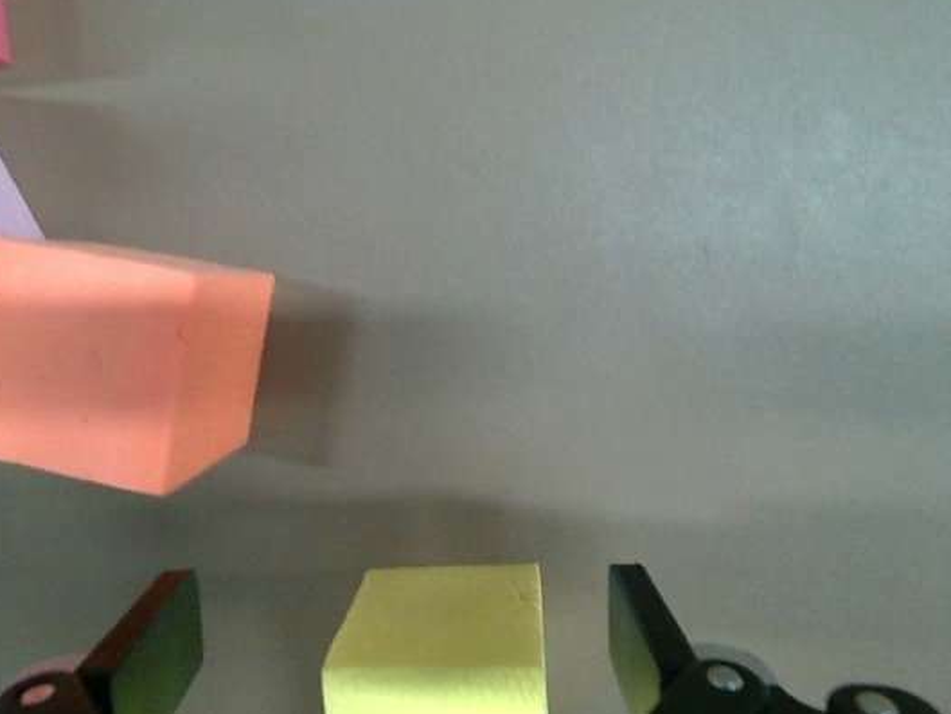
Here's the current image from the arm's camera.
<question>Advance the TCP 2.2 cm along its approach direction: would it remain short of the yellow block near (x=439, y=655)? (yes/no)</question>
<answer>no</answer>
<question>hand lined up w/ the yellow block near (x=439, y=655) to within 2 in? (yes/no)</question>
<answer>yes</answer>
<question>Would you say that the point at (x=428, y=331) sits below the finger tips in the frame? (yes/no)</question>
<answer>no</answer>
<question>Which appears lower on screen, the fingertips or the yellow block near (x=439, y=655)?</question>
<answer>the yellow block near (x=439, y=655)</answer>
